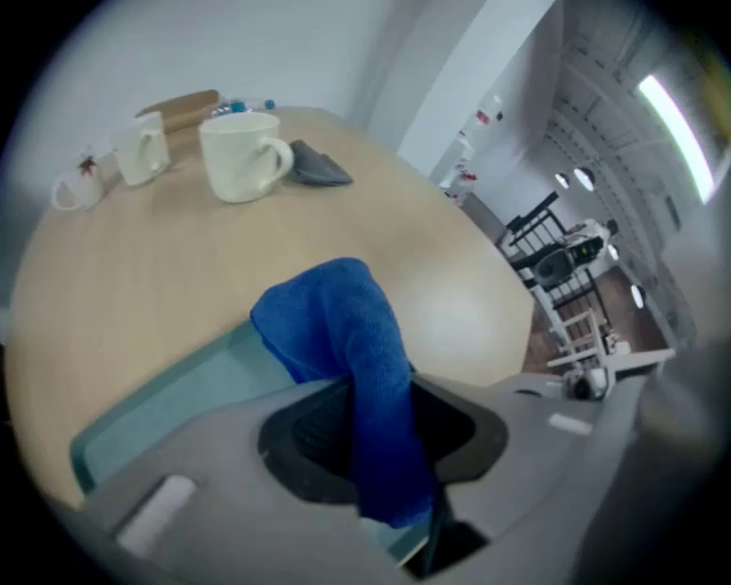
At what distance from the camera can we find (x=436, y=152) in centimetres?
83.2

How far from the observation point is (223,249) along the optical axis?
0.451 ft

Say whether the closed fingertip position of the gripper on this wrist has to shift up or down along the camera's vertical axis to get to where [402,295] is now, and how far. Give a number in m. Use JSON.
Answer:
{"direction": "up", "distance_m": 0.046}

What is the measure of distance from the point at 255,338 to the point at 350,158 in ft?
1.197

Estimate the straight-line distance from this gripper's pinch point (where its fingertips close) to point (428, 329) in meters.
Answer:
0.095

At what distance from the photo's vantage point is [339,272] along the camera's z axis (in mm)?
124

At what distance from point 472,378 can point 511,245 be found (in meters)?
3.344

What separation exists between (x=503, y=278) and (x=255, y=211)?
1.441ft

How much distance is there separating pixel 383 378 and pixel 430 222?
278mm

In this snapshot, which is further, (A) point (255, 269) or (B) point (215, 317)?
(A) point (255, 269)

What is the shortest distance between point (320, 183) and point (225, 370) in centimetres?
25.1

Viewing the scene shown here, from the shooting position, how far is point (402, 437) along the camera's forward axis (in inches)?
3.17

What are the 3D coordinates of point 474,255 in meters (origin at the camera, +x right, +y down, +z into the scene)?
(0.199, -0.065, 0.298)

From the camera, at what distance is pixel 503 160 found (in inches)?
90.75

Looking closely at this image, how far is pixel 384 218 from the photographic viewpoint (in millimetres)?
244

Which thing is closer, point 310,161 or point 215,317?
point 215,317

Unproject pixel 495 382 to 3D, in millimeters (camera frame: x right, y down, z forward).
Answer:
(168, 125, 185)

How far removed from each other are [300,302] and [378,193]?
0.785ft

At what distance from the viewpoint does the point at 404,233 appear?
245mm

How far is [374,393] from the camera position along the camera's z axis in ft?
0.296

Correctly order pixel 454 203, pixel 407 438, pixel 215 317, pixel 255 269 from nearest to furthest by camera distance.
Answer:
pixel 407 438, pixel 215 317, pixel 255 269, pixel 454 203

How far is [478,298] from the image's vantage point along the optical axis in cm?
24.3

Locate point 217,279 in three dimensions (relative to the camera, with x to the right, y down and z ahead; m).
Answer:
(-0.137, -0.009, 0.124)

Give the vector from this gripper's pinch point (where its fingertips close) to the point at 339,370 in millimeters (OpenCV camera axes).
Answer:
(-30, 5, 5)

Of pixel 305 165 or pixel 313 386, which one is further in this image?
pixel 305 165

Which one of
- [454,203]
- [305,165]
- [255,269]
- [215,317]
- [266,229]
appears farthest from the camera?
[454,203]

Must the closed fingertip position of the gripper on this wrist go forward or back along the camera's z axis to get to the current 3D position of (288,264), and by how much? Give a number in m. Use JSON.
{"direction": "forward", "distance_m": 0.049}
